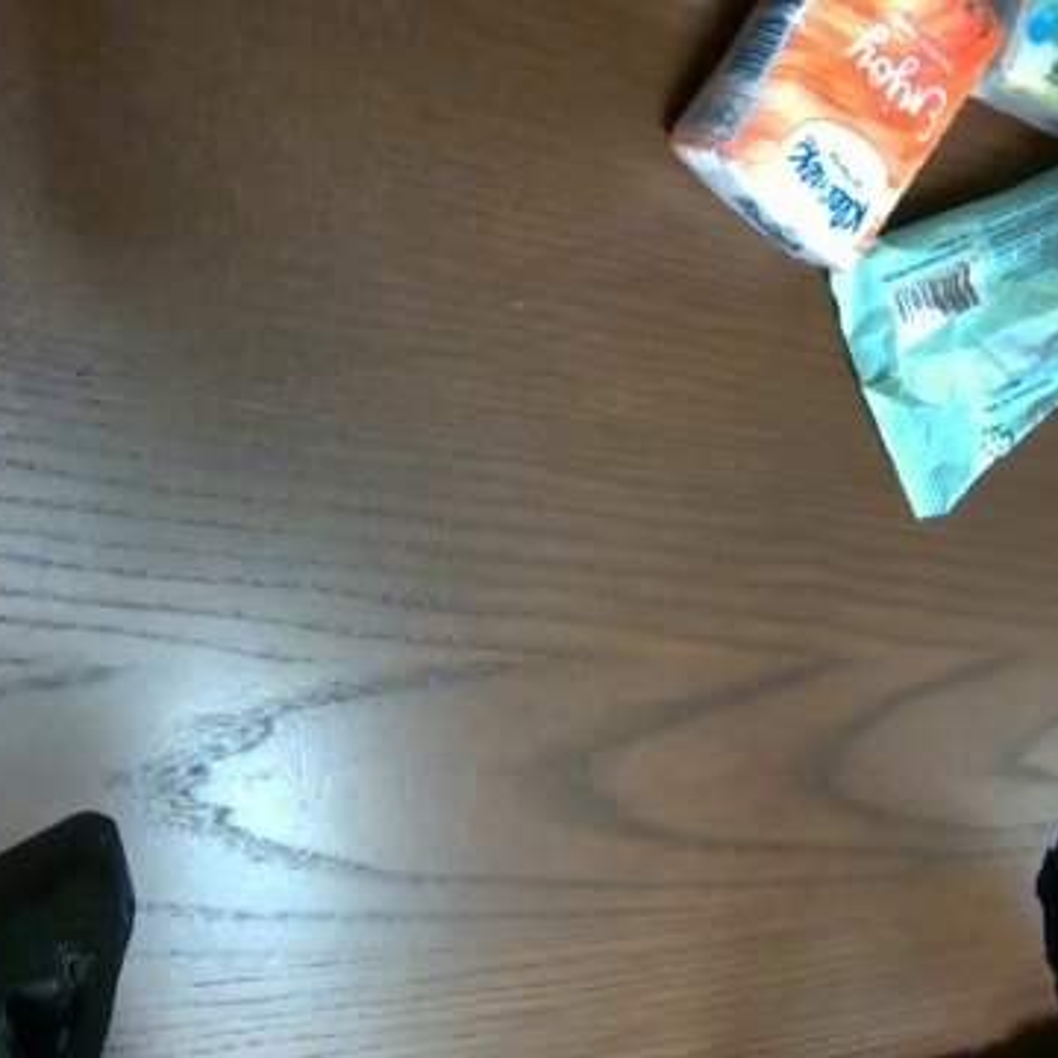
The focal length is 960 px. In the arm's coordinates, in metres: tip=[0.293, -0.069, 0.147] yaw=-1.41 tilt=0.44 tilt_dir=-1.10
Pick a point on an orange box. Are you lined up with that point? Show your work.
Orange box: at (836, 92)
Where the gripper would land: (309, 477)
Error right in the picture ≈ 0.120 m
Error up in the picture ≈ 0.088 m
Picture right, in the arm's axes = (cos(yaw), sin(yaw)) = (cos(-1.41), sin(-1.41)) = (0.160, -0.987)
Picture up, in the arm's axes = (-sin(yaw), cos(yaw)) = (0.987, 0.160)
Move = error right × picture right + error up × picture up = 0.120 × (0.160, -0.987) + 0.088 × (0.987, 0.160) = (0.106, -0.104) m
New position = tip + move = (0.293, -0.069) + (0.106, -0.104) = (0.399, -0.173) m
Length of the move = √(0.106² + (-0.104)²) = 0.148 m
Lined up (within 0.02 m)? 0.148 ≥ 0.02, so no
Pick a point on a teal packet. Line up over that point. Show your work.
Teal packet: at (1024, 298)
Where the gripper would land: (309, 477)
Error right in the picture ≈ 0.189 m
Error up in the picture ≈ 0.040 m
Picture right, in the arm's axes = (cos(yaw), sin(yaw)) = (cos(-1.41), sin(-1.41)) = (0.160, -0.987)
Picture up, in the arm's axes = (-sin(yaw), cos(yaw)) = (0.987, 0.160)
Move = error right × picture right + error up × picture up = 0.189 × (0.160, -0.987) + 0.040 × (0.987, 0.160) = (0.070, -0.180) m
New position = tip + move = (0.293, -0.069) + (0.070, -0.180) = (0.363, -0.249) m
Length of the move = √(0.070² + (-0.180)²) = 0.193 m
Lined up to begin with (within 0.02 m)? 0.193 ≥ 0.02, so no
